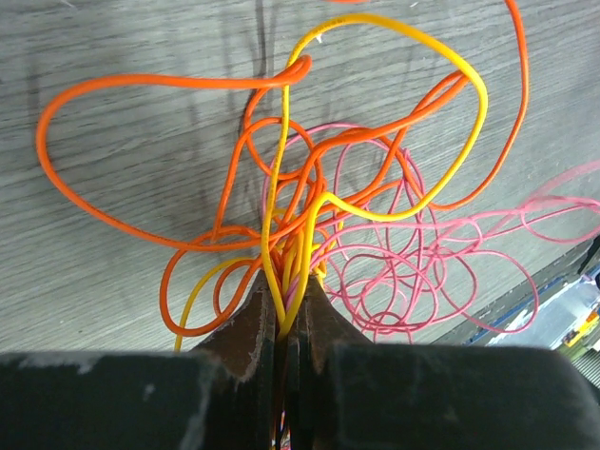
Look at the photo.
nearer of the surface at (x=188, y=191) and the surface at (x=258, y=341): The surface at (x=258, y=341).
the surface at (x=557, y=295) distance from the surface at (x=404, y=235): 481 mm.
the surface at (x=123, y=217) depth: 117 mm.
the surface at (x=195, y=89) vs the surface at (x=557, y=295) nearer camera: The surface at (x=195, y=89).
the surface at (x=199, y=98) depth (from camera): 109 mm.
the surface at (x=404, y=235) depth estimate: 220 mm.
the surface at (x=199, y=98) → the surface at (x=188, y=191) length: 29 mm.
